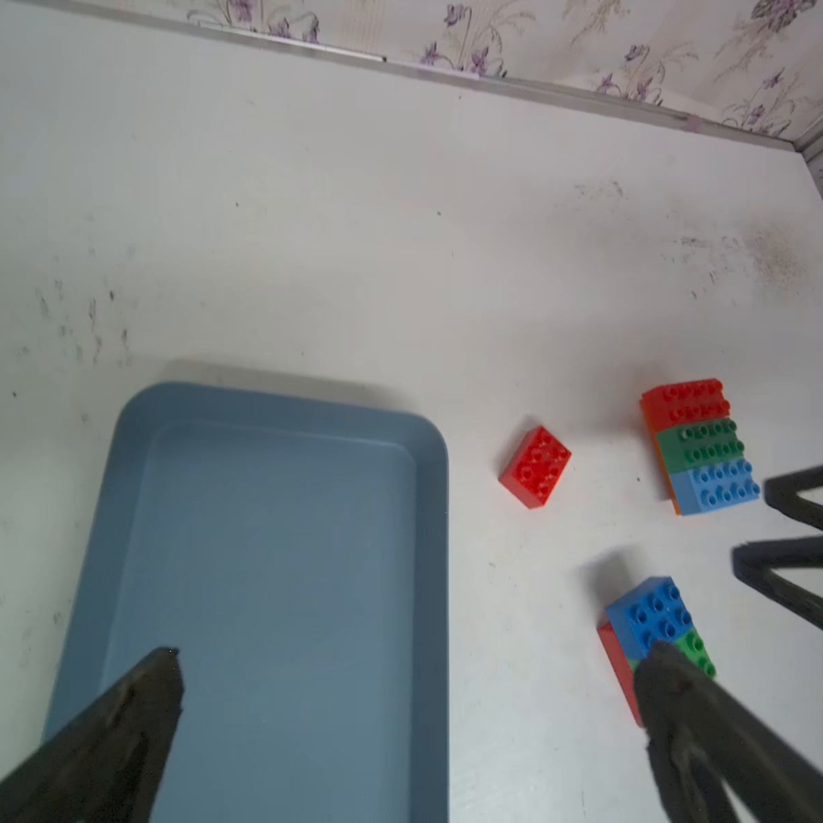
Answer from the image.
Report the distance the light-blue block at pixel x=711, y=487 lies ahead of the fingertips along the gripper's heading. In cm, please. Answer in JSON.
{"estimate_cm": 22.7}

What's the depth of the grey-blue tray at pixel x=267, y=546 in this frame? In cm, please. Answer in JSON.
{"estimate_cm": 28.0}

